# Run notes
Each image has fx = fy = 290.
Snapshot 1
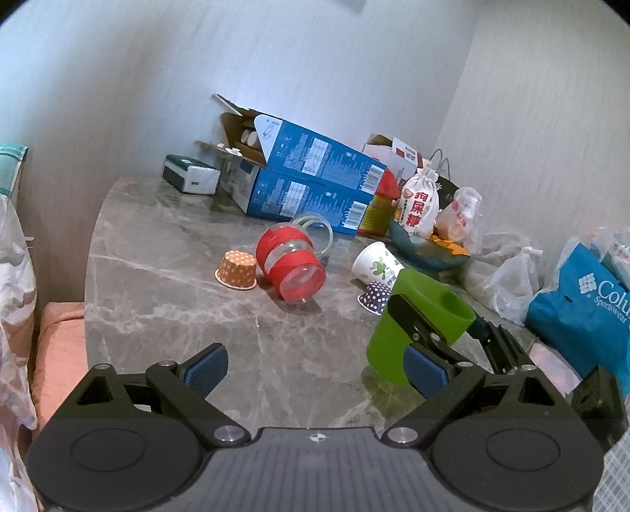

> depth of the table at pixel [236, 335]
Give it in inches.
9.8 inches.
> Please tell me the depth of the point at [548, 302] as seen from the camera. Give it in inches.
22.1 inches.
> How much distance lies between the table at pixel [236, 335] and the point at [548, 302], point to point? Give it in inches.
28.6 inches.
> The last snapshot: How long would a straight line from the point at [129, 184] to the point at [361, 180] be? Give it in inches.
21.3 inches.
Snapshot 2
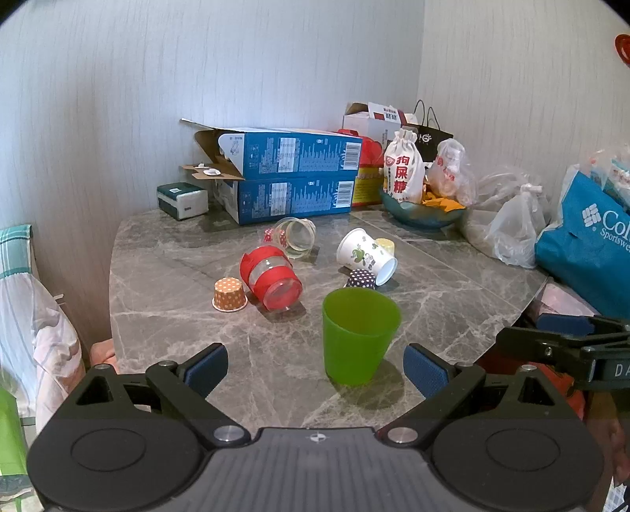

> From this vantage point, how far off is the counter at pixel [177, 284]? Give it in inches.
16.6 inches.
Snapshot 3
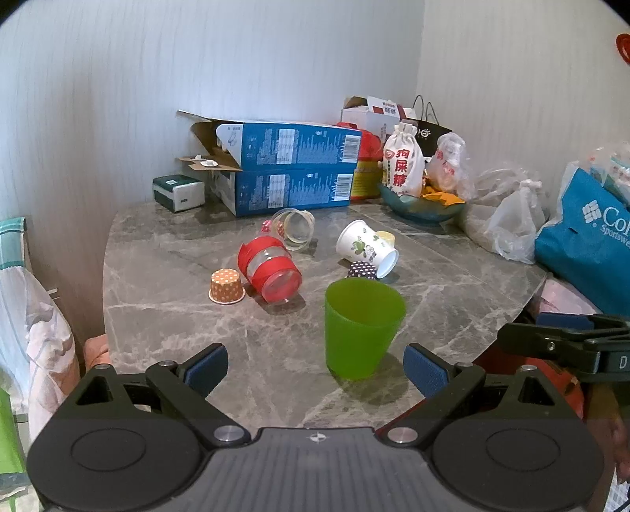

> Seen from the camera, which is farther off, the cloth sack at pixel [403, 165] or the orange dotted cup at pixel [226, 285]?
The cloth sack.
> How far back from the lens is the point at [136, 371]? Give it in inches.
9.9 inches.
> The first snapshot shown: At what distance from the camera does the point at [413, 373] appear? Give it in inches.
5.0 inches.
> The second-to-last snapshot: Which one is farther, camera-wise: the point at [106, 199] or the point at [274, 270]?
The point at [106, 199].
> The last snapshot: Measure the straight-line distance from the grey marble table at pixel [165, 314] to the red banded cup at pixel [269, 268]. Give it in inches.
5.8 inches.
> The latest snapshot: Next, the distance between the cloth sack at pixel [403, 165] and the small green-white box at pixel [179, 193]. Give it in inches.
21.0 inches.
